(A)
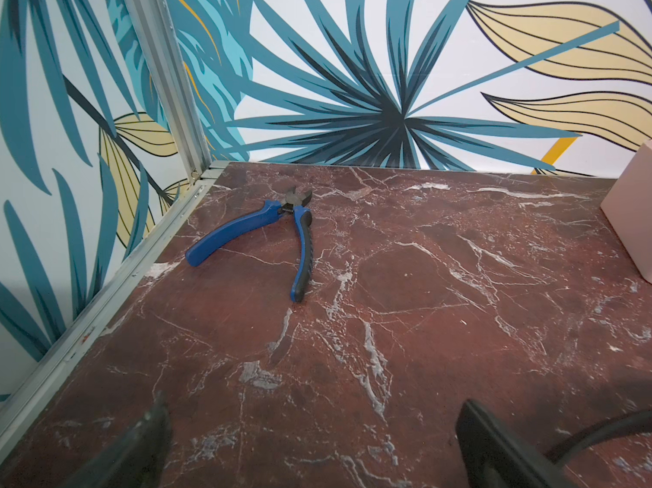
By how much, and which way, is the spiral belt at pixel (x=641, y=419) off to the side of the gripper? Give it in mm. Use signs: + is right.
195

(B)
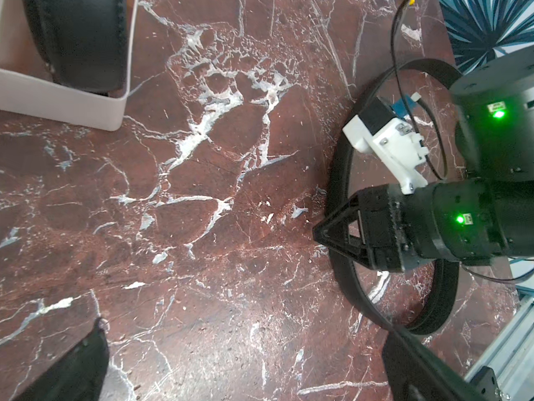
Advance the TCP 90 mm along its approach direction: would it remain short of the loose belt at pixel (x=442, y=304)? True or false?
True

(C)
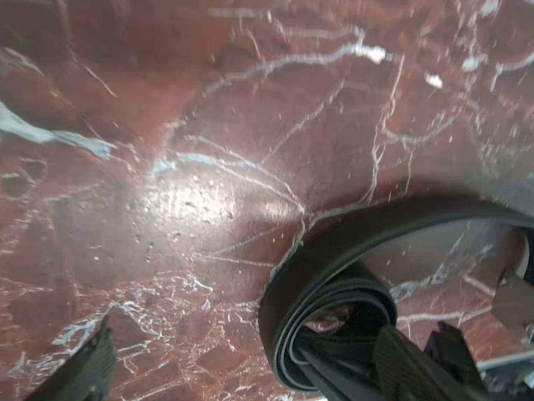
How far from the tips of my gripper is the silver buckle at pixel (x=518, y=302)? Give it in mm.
341

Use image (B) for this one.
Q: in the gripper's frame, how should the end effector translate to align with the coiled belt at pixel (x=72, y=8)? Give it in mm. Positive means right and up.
-75, 95

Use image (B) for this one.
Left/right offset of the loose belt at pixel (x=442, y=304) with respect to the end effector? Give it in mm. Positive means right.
285

